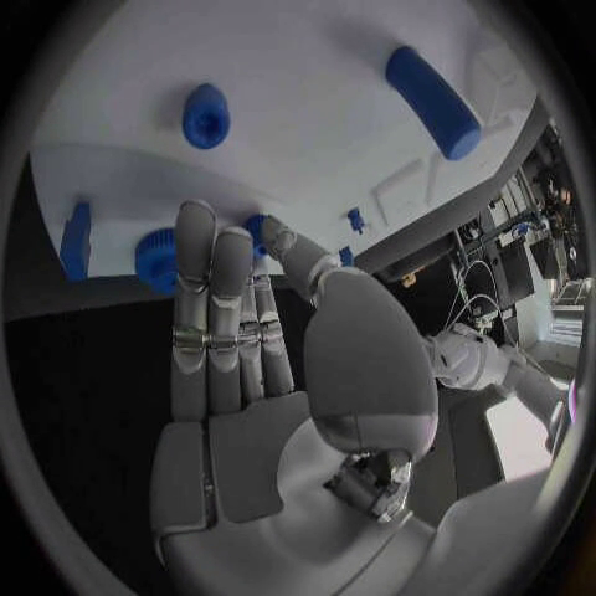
(1) Which is the more faraway one, the spot at pixel column 428, row 292 or the spot at pixel column 360, row 176? Answer in a sentence.
Solution: My answer is the spot at pixel column 428, row 292.
(2) Compare the depth of the spot at pixel column 381, row 185 and the spot at pixel column 316, row 149. Which is farther? Answer in a sentence.
Solution: My answer is the spot at pixel column 381, row 185.
(3) When you look at this photo, can you tell me which of the two, the spot at pixel column 433, row 268 or the spot at pixel column 173, row 195, is positioned farther away from the camera that took it? Tell me briefly.
Solution: The spot at pixel column 433, row 268, by depth.
(4) depth from camera for the task board seen at column 311, row 138
Report lengths in inches. Roughly is fine. Answer in a sentence.
Solution: It's about 3 inches away.
